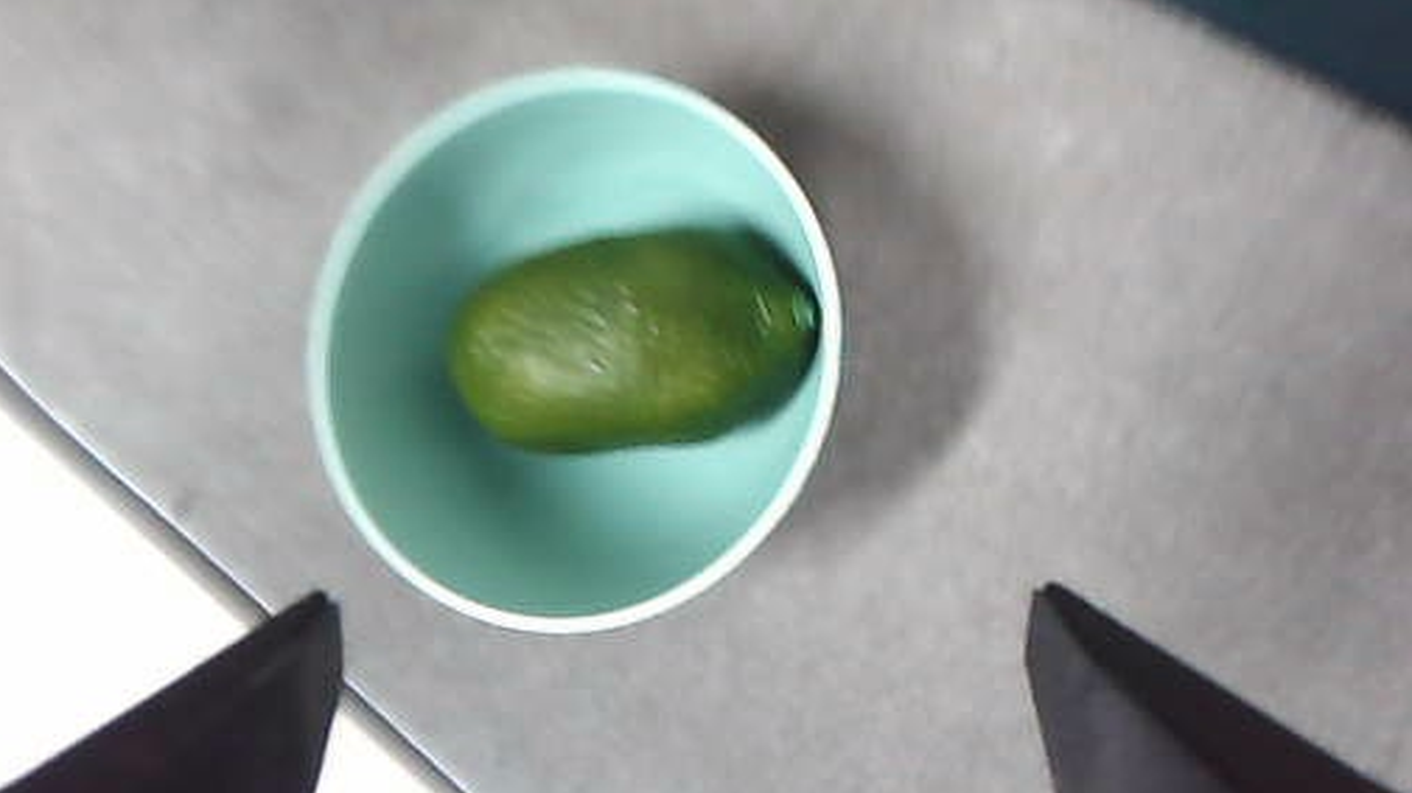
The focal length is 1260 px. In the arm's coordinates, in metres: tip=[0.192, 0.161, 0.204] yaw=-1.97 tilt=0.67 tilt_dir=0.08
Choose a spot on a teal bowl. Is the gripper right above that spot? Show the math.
Teal bowl: at (567, 155)
Where the gripper would land: (948, 616)
Offset right in the image: about -0.081 m
Offset up in the image: about 0.106 m
Image right, in the arm's axes = (cos(yaw), sin(yaw)) = (cos(-1.97), sin(-1.97)) = (-0.389, -0.921)
Image up, in the arm's axes = (-sin(yaw), cos(yaw)) = (0.921, -0.389)
Move = offset right * image right + offset up * image up = -0.081 * (-0.389, -0.921) + 0.106 * (0.921, -0.389) = (0.129, 0.033) m
New position = tip + move = (0.192, 0.161) + (0.129, 0.033) = (0.321, 0.194) m
Length of the move = sqrt(0.129^2 + 0.033^2) = 0.133 m
Lined up (within 0.02 m)? 0.133 >= 0.02, so no
